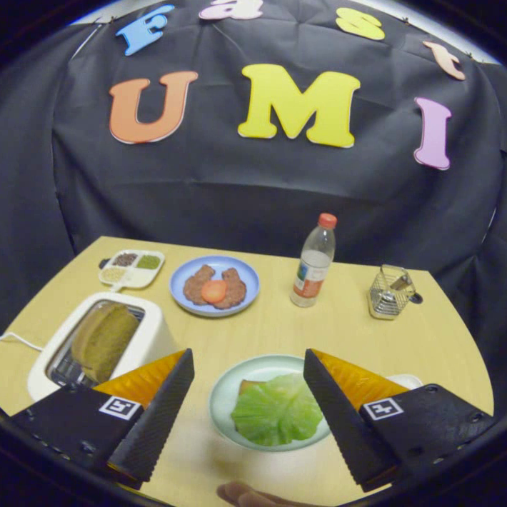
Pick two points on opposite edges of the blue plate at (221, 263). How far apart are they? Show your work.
Physical span ~ 20.5 cm
Edge pixels: (169, 286), (259, 286)
Apparent span = 259 - 169 = 90 px
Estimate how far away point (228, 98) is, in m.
0.535
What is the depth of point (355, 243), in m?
0.771
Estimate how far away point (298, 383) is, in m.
0.299
